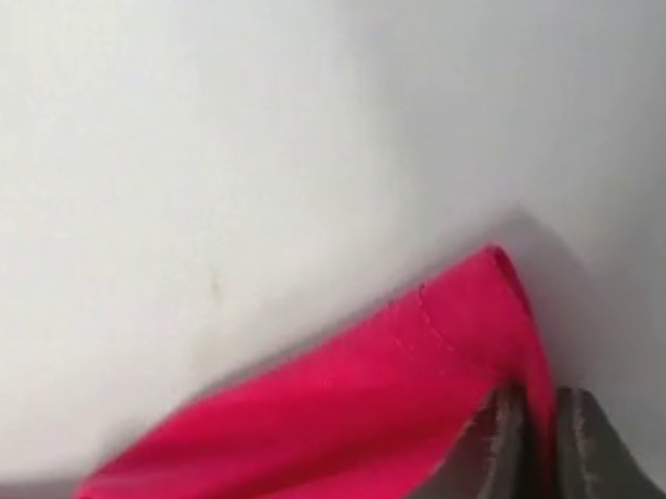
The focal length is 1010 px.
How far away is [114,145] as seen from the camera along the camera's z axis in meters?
0.207

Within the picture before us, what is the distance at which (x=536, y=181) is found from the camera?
166 mm

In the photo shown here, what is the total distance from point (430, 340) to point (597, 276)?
0.102ft

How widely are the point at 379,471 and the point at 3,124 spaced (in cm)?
10.9

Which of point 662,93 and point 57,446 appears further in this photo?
point 57,446

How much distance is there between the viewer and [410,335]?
17.0 centimetres

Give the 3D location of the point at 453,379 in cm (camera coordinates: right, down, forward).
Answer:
(2.1, 2.2, 16.8)

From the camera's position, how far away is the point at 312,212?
189 mm

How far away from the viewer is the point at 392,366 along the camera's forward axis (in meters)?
0.173

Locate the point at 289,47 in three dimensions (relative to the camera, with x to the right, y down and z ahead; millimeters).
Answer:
(-7, -36, 184)

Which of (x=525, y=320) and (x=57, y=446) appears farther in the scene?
(x=57, y=446)

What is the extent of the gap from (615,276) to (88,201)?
111 mm

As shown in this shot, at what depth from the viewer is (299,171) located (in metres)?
0.188

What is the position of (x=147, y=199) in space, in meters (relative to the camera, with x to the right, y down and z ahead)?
(-0.036, -0.010, 0.206)

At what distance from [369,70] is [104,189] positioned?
0.212ft

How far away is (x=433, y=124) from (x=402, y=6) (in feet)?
0.067

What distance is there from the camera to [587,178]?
6.34 inches

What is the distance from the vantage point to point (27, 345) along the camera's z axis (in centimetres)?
23.2

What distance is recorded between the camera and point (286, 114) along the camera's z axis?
187 millimetres

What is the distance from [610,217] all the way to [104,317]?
11.3cm

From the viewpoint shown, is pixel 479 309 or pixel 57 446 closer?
pixel 479 309
